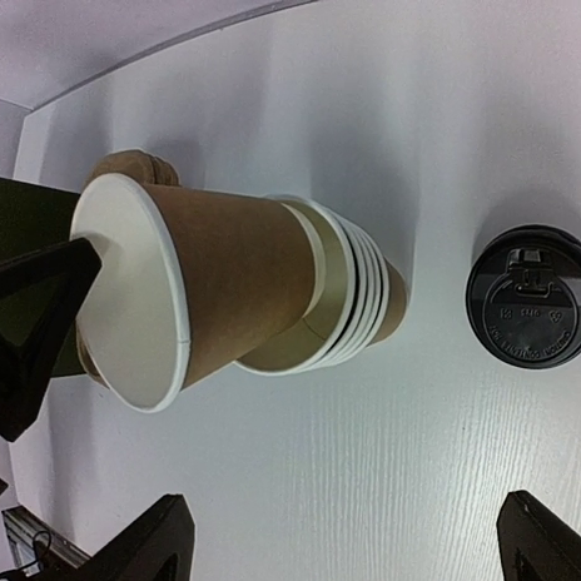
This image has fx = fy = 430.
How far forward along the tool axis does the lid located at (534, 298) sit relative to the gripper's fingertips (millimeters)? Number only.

159

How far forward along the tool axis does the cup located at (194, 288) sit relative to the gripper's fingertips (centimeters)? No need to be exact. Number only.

5

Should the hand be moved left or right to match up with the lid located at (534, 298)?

right

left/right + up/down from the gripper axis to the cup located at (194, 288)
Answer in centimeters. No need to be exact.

4 left, then 4 up

